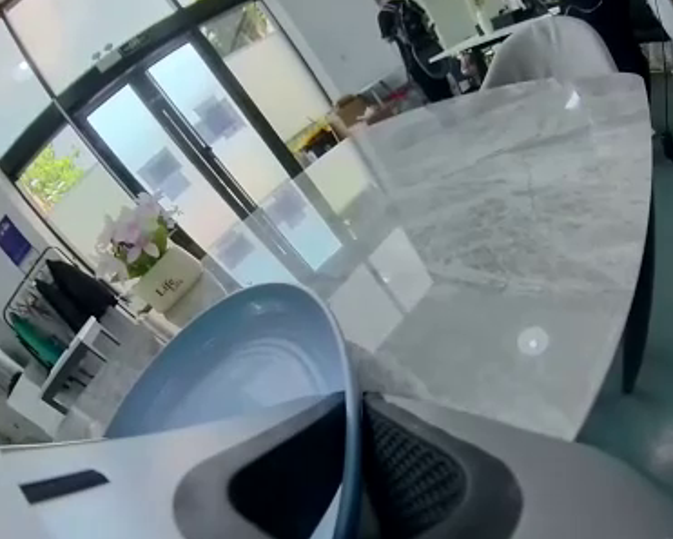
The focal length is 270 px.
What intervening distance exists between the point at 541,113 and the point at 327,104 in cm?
368.0

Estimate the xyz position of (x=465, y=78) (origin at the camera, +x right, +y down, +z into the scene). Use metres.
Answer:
(1.999, -3.021, 3.506)

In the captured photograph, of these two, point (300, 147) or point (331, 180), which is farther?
point (300, 147)

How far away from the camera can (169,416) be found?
0.601 feet

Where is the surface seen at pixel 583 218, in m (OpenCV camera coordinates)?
(0.128, -0.026, 0.110)

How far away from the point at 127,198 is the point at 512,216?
11.149ft

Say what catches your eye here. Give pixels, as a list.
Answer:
- plate (242,371)

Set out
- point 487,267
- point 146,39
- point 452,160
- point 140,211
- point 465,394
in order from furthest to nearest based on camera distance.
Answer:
point 146,39 > point 140,211 > point 452,160 > point 487,267 > point 465,394

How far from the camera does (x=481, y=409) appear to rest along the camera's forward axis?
0.285ft

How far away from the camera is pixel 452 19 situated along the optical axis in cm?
342.1

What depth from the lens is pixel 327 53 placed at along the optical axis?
2795 mm

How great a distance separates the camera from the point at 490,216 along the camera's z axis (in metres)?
0.155

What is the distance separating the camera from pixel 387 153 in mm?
373

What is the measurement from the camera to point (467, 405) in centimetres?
9.1

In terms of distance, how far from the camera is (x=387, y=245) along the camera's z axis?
0.201 m

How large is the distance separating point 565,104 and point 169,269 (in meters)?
0.609

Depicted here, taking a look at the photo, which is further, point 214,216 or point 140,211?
point 214,216

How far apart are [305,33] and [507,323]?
12.451ft
